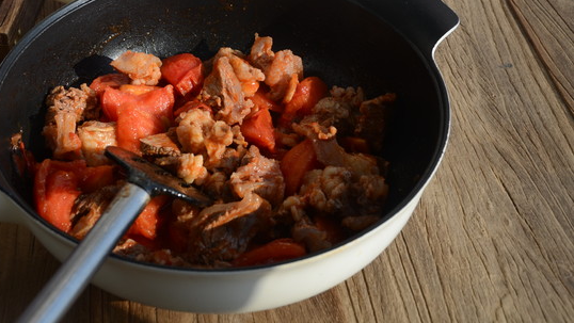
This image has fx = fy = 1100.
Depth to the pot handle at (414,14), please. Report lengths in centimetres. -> About 71.6 centimetres
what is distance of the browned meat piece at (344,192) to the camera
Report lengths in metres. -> About 0.681 metres
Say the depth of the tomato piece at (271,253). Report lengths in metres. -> About 0.652 metres
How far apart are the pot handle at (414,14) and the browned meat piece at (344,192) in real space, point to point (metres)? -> About 0.128 metres
